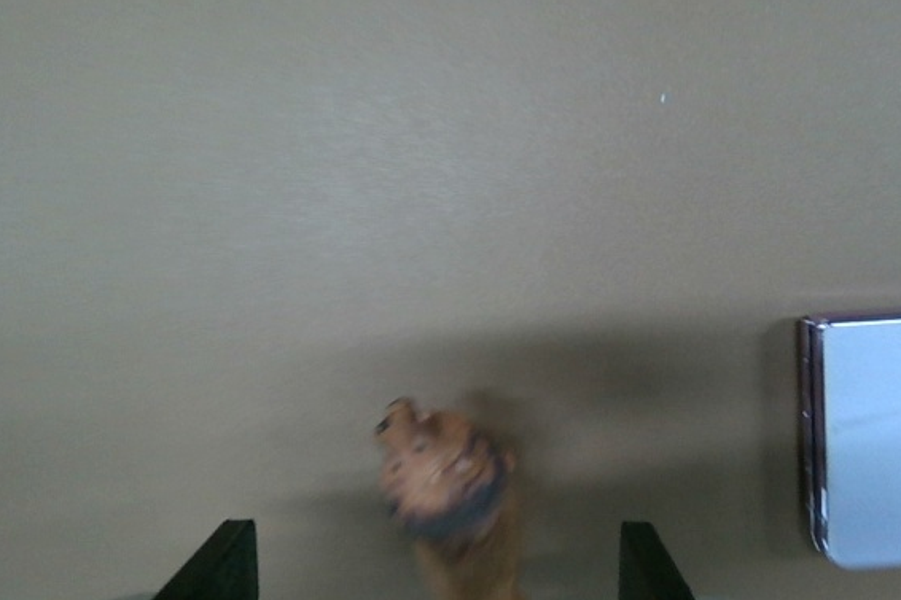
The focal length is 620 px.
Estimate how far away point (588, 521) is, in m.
0.230
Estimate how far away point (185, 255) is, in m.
0.226
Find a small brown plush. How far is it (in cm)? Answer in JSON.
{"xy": [444, 479], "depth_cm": 16.9}
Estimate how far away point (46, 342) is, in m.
0.230
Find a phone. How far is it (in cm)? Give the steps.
Pixel: (890, 382)
Edges: (891, 313), (896, 565)
Apparent size = sqrt((896 - 891)^2 + (565 - 313)^2) = 252 px
Physical size ≈ 8.7 cm
Distance = focal length * physical size / apparent size = 620 * 8.7 / 252 = 21.4 cm
